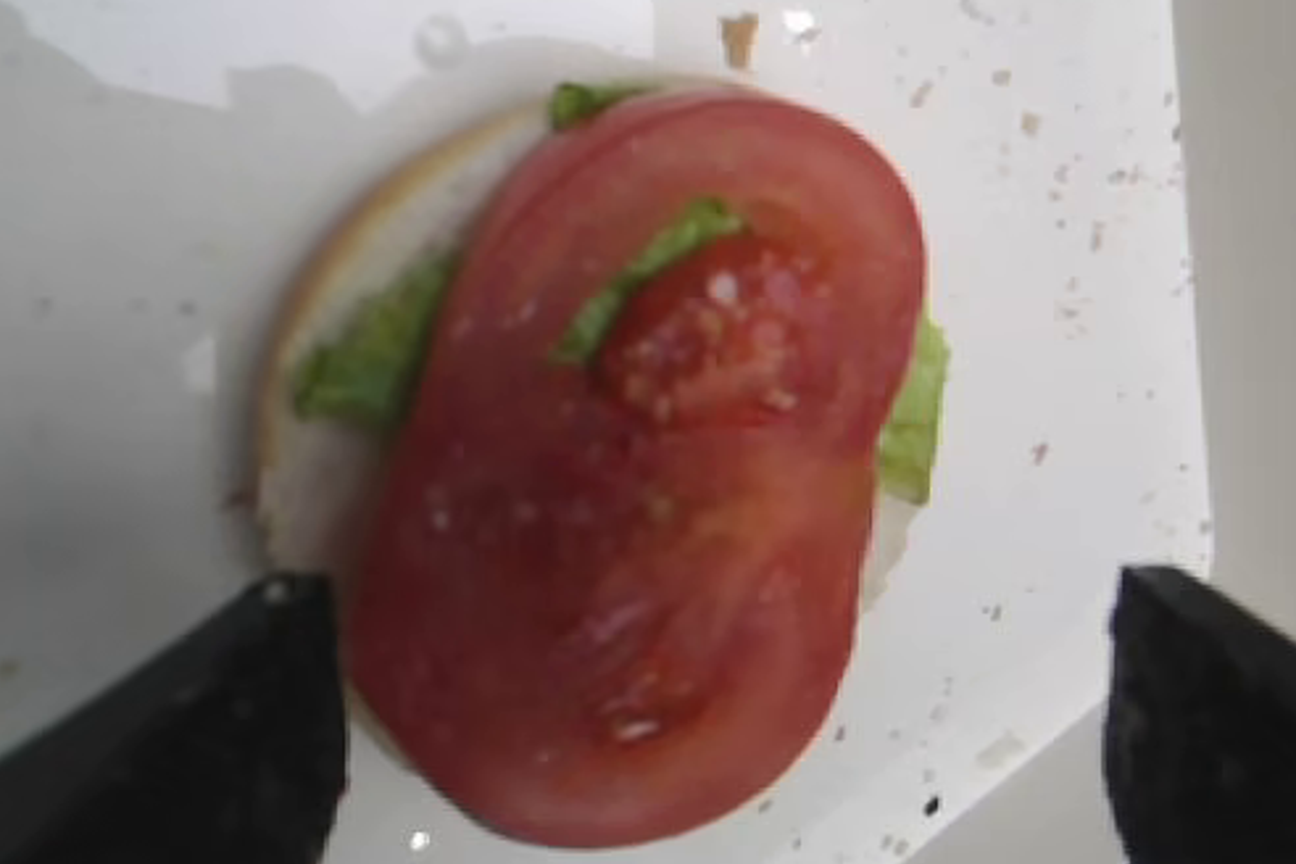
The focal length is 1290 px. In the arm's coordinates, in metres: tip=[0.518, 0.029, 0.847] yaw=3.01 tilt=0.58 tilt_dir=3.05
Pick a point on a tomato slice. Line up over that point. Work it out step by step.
Tomato slice: pixel (651, 464)
Where the gripper would land: (593, 549)
Error right in the picture ≈ 0.008 m
Error up in the picture ≈ 0.008 m
Picture right, in the arm's axes = (cos(yaw), sin(yaw)) = (cos(3.01), sin(3.01)) = (-0.991, 0.131)
Picture up, in the arm's axes = (-sin(yaw), cos(yaw)) = (-0.131, -0.991)
Move = error right · picture right + error up · picture up = 0.008 · (-0.991, 0.131) + 0.008 · (-0.131, -0.991) = (-0.009, -0.007) m
New position = tip + move = (0.518, 0.029) + (-0.009, -0.007) = (0.509, 0.022) m
Distance to move = √((-0.009)² + (-0.007)²) = 0.011 m
Lined up already (within 0.02 m)? 0.011 < 0.02, so yes
